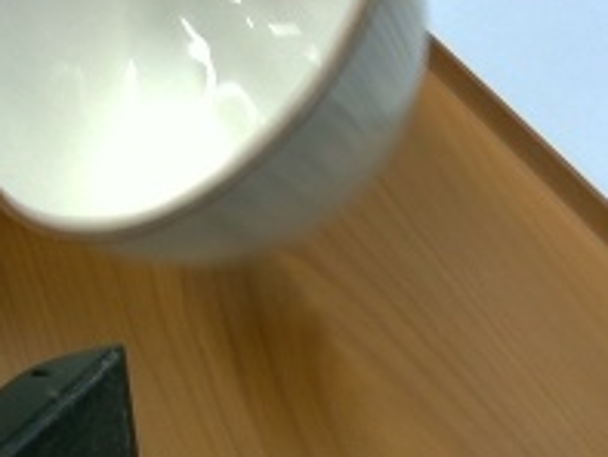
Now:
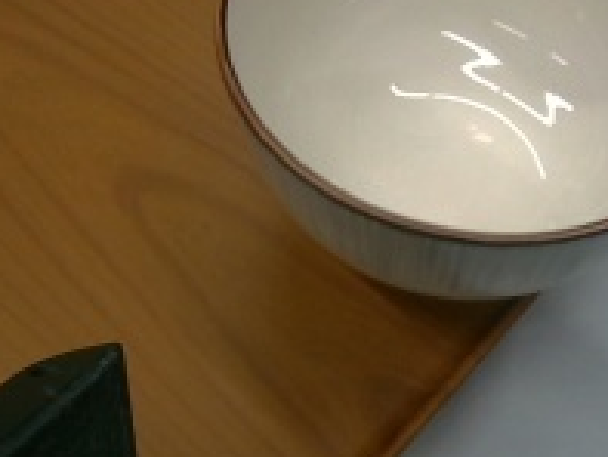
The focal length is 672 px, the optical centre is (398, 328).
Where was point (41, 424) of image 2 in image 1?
on the gripper
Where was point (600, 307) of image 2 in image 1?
out of view
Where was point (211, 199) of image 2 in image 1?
out of view
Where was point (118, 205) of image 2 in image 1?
out of view
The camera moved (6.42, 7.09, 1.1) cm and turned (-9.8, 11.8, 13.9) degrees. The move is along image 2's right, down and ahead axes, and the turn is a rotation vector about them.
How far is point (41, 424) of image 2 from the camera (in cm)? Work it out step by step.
Same point in image 1: it moves with the camera, so can't triangulate
Depth ~ 6.9 cm
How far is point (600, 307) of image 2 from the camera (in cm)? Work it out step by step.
Same point in image 1: out of view, so can't triangulate
Depth ~ 19.6 cm
